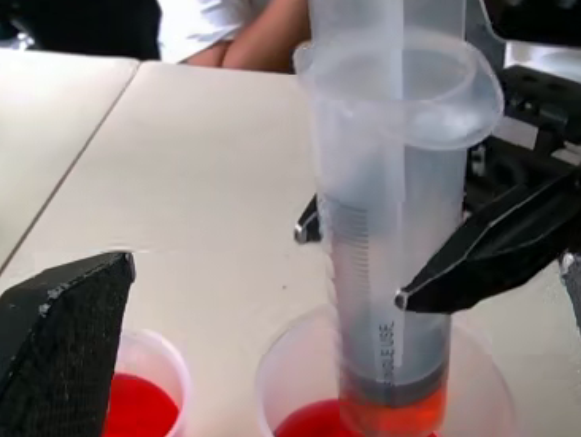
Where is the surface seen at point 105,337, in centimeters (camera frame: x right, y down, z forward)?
(-2.7, 1.7, 9.1)

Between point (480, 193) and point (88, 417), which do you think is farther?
point (480, 193)

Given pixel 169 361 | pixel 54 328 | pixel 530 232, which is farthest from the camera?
pixel 169 361

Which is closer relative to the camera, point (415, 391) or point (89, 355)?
point (89, 355)

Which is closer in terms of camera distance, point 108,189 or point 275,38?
point 108,189

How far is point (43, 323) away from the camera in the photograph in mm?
72

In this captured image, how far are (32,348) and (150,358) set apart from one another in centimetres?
19.3

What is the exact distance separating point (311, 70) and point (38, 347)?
0.100 meters

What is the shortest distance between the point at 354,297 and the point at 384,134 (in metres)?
0.052

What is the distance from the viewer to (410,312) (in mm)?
168

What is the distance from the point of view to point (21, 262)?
0.415m

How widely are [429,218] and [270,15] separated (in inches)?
28.93

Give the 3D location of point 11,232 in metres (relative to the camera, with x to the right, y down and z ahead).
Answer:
(-0.196, 0.010, 0.439)

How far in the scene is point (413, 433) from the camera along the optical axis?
21.9 cm

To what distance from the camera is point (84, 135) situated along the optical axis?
55.9 centimetres

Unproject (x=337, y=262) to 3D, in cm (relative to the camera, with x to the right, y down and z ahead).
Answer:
(1.3, 1.2, 17.3)

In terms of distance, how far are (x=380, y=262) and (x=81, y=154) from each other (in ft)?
1.398

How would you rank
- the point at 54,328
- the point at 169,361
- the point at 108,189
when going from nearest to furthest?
the point at 54,328 → the point at 169,361 → the point at 108,189

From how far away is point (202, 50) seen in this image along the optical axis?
0.865m

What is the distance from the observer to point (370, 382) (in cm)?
20.5

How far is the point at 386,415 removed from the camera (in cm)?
21.3

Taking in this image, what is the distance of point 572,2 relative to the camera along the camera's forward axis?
17.8 centimetres
